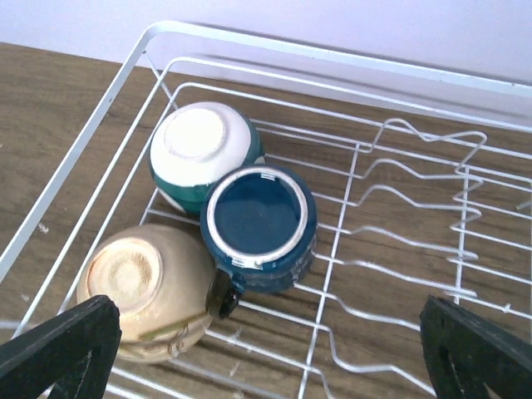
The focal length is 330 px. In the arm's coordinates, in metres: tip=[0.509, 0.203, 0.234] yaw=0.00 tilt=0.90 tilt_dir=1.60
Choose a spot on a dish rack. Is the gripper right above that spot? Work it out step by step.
Dish rack: pixel (462, 172)
Spot straight below the gripper: (275, 345)
Error right in the image ≈ 0.202 m
Error up in the image ≈ 0.171 m
Image right, in the arm's axes = (cos(yaw), sin(yaw)) = (cos(0.00), sin(0.00)) = (1.000, 0.000)
Image up, in the arm's axes = (-sin(yaw), cos(yaw)) = (0.000, 1.000)
Move = error right × image right + error up × image up = 0.202 × (1.000, 0.000) + 0.171 × (0.000, 1.000) = (0.202, 0.171) m
New position = tip + move = (0.509, 0.203) + (0.202, 0.171) = (0.711, 0.374) m
Distance to move = √(0.202² + 0.171²) = 0.265 m
Lined up (within 0.02 m)? 0.265 ≥ 0.02, so no
